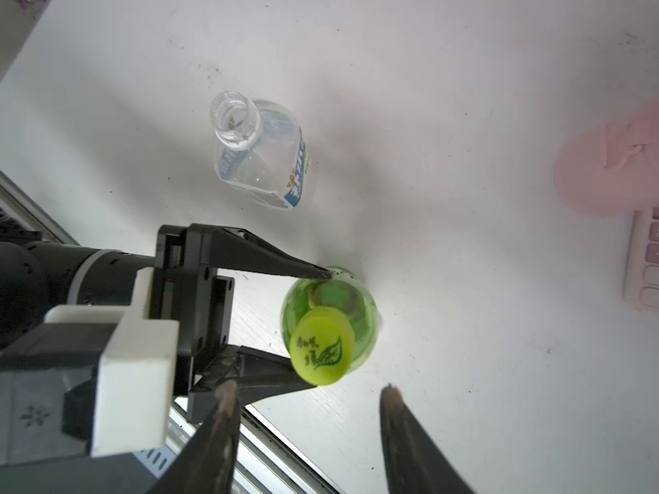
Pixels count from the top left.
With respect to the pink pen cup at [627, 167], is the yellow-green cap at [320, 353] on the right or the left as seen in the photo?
left
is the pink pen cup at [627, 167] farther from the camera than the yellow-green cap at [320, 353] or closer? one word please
farther
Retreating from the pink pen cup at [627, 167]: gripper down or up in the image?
down
